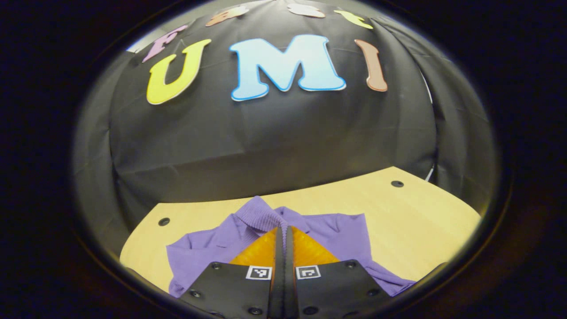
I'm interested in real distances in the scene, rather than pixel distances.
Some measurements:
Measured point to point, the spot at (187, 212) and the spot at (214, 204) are 12.4 cm apart.
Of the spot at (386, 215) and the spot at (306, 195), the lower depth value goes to the spot at (386, 215).
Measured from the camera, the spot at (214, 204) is 48.6 cm away.
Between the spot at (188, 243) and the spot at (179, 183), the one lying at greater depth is the spot at (179, 183).
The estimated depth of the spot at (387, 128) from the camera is 48.7 cm.
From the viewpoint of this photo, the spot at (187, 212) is 42.4 cm away.
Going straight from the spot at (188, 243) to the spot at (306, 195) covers 41.4 cm.
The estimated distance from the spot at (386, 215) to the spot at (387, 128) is 43.4 cm.
